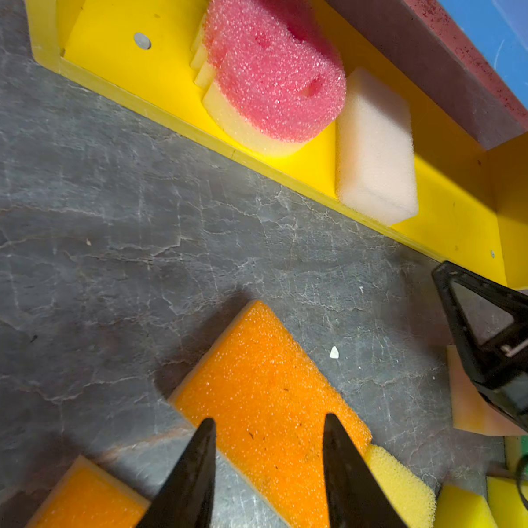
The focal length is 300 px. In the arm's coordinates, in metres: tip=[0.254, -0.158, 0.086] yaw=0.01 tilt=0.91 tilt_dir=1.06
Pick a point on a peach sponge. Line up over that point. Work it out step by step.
Peach sponge: at (467, 401)
Spot straight below the gripper: (201, 409)
Error right in the picture ≈ 0.258 m
Error up in the picture ≈ -0.017 m (measured parallel to the ground, though from here the point appears above the landing spot)
Picture right, in the arm's axes = (cos(yaw), sin(yaw)) = (cos(0.01), sin(0.01)) = (1.000, 0.010)
Picture up, in the arm's axes = (-sin(yaw), cos(yaw)) = (-0.010, 1.000)
Move = error right × picture right + error up × picture up = 0.258 × (1.000, 0.010) + (-0.017) × (-0.010, 1.000) = (0.258, -0.014) m
Target = tip + move = (0.254, -0.158) + (0.258, -0.014) = (0.512, -0.172) m
Length of the move = √(0.258² + (-0.014)²) = 0.258 m
Lined up before the move (within 0.02 m)? 0.258 ≥ 0.02, so no
